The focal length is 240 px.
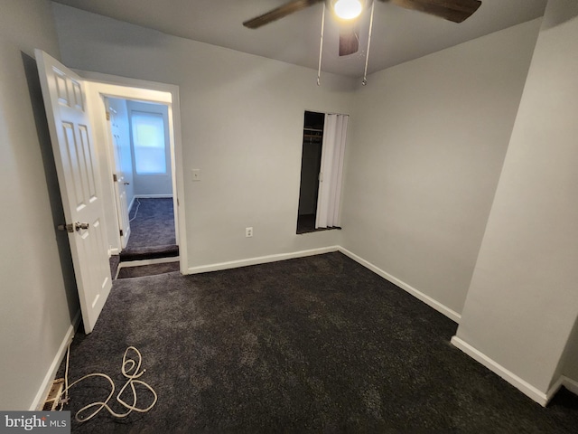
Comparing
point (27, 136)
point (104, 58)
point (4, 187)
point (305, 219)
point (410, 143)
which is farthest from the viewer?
point (305, 219)

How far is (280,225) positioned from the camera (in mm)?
3256

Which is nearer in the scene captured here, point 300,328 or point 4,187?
point 4,187

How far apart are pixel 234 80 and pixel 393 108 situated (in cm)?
179

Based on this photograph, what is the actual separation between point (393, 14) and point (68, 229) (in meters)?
2.65

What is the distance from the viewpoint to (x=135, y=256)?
3215 mm

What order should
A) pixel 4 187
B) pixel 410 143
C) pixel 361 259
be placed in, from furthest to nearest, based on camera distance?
1. pixel 361 259
2. pixel 410 143
3. pixel 4 187

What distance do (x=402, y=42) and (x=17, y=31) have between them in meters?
2.66

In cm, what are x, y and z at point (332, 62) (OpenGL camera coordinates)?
(48, 168, -263)

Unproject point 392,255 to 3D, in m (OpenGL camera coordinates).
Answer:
(1.24, -0.46, -2.89)

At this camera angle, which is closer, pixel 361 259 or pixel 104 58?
pixel 104 58

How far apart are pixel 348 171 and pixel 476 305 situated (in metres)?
2.18

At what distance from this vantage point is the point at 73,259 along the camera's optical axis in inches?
65.6

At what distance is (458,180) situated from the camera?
219cm

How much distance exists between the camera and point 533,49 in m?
1.69

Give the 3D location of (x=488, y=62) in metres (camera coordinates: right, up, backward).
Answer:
(1.59, 1.23, -1.92)

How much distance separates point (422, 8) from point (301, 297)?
7.78ft

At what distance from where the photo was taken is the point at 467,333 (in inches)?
75.3

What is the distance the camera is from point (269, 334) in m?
1.98

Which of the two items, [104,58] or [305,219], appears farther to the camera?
[305,219]

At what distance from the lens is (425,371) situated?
172 centimetres

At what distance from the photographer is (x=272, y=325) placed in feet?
6.86

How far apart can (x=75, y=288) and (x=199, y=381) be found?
134 cm
